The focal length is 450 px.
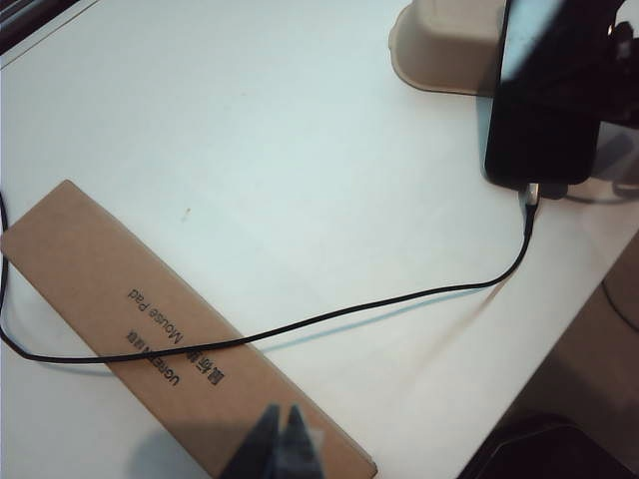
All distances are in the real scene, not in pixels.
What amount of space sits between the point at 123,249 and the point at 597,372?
3.594ft

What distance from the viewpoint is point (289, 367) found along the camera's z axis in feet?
1.135

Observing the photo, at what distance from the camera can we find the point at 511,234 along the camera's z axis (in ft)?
1.248

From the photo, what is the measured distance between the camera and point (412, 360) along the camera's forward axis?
34.6 centimetres

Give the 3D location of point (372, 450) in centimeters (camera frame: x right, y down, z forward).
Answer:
(3.2, 15.0, 32.4)

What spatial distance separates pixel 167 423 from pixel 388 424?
0.504 ft

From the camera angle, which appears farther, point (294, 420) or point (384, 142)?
point (384, 142)

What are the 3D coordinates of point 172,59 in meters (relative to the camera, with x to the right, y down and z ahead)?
(-0.156, -0.182, 0.456)

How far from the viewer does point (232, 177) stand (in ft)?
1.335

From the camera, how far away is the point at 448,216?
0.388m

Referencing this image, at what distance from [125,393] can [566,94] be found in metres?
0.404

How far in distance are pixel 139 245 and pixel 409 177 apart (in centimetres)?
22.9

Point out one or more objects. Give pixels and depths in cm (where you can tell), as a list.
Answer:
- charging cable (399,298)
- cardboard box (150,329): 29.2 cm
- beige tray (439,50): 40.6 cm
- phone (544,95): 36.9 cm

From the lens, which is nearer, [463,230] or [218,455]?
[218,455]

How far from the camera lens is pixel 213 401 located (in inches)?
10.88

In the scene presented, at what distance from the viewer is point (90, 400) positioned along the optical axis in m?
0.341

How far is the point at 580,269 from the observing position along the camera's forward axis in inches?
14.50

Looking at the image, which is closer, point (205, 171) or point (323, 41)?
point (205, 171)
